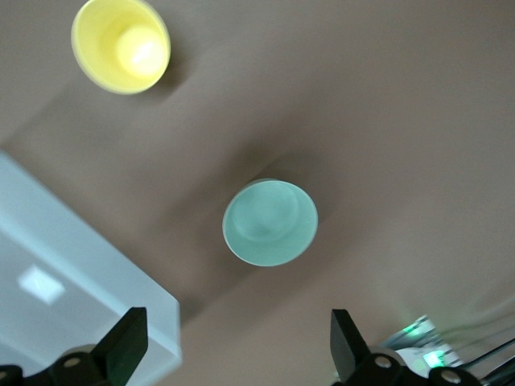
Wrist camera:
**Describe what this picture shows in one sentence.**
A robot's wrist camera looks down at a plain brownish-grey surface with a yellow cup, a light teal cup and part of a pale white container, while the dark gripper fingers show at the bottom edge.

**How far forward must the end effector still travel before its fingertips draw even with the point near <40, 283>, in inches?**
9.8 inches

**Determine the left-right offset of the point near <40, 283> from the fingertips. In inches, please.**
11.3 inches to the left

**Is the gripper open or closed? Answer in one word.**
Open

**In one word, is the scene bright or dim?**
Dim

